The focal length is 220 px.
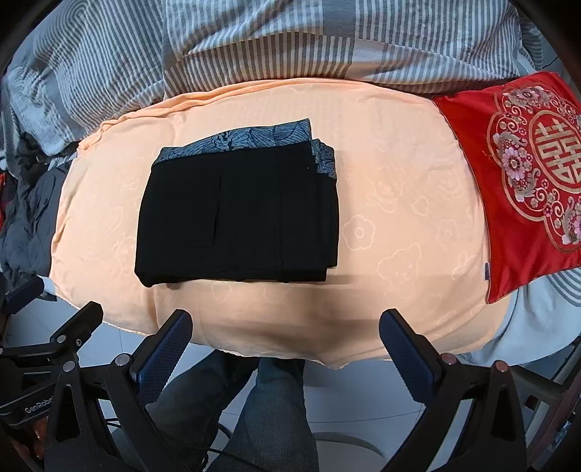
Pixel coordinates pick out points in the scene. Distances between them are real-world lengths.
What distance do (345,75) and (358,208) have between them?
27.1 centimetres

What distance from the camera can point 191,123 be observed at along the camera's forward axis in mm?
376

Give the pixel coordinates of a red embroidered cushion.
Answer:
(527, 174)

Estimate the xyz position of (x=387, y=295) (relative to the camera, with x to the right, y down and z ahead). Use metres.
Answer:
(0.133, 0.062, 0.268)

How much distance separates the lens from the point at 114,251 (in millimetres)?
334

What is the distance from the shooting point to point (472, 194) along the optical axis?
26.3cm

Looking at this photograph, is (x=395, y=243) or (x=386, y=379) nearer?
(x=395, y=243)

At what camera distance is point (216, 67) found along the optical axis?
0.302 metres

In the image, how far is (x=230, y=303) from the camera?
297mm

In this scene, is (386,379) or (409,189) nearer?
(409,189)

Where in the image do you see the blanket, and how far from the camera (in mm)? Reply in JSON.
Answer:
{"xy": [399, 218], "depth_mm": 276}

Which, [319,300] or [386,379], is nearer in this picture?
[319,300]

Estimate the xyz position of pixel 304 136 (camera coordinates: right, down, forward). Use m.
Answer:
(0.020, -0.121, 0.222)

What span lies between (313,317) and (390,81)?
1.390 ft

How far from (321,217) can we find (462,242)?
227 mm

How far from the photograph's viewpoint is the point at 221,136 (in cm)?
24.7

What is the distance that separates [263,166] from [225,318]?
8.35 inches

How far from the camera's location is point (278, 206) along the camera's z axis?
0.233 m

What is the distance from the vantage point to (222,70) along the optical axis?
31.2cm
